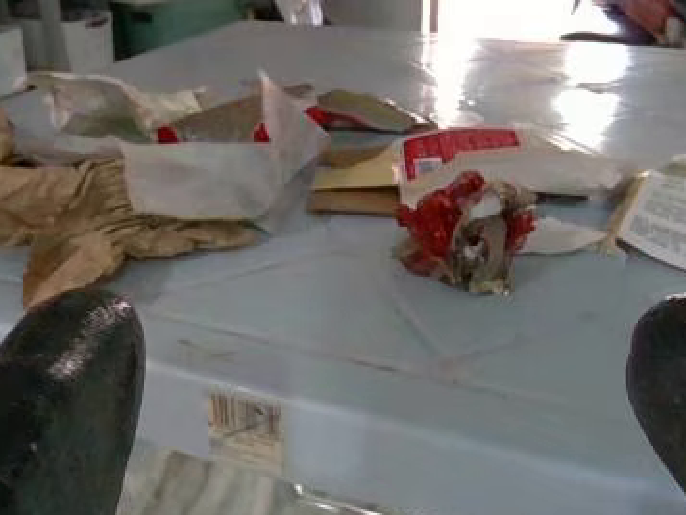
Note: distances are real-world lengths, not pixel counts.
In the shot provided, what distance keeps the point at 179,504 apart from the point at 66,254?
0.894 meters

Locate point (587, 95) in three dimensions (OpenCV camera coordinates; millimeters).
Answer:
(227, -152, 729)

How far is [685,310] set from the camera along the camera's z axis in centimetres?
9.3

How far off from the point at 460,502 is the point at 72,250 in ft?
0.735

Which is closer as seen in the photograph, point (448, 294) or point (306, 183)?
point (448, 294)

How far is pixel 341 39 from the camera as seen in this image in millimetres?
942

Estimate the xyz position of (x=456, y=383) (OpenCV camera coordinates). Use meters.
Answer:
(0.045, 0.050, 0.309)

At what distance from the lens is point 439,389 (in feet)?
1.002

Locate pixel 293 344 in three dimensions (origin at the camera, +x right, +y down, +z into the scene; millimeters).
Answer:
(-21, 37, 332)

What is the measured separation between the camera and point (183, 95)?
557 mm

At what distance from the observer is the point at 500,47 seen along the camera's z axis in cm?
91.8

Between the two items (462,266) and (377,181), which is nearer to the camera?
(462,266)

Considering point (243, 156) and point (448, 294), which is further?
point (243, 156)

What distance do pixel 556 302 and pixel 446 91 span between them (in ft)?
1.345

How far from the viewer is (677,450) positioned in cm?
9.2

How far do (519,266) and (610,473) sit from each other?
0.479 feet

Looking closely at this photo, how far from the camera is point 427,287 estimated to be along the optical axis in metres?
0.375

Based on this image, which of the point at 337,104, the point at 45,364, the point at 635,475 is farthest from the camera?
the point at 337,104

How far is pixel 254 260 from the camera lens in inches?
15.78

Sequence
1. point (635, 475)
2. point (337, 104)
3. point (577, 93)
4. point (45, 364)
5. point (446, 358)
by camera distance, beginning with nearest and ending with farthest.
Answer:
point (45, 364), point (635, 475), point (446, 358), point (337, 104), point (577, 93)

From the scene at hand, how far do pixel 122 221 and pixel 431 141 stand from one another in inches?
8.64

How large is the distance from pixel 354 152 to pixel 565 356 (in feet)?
0.842

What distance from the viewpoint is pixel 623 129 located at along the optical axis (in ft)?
2.060
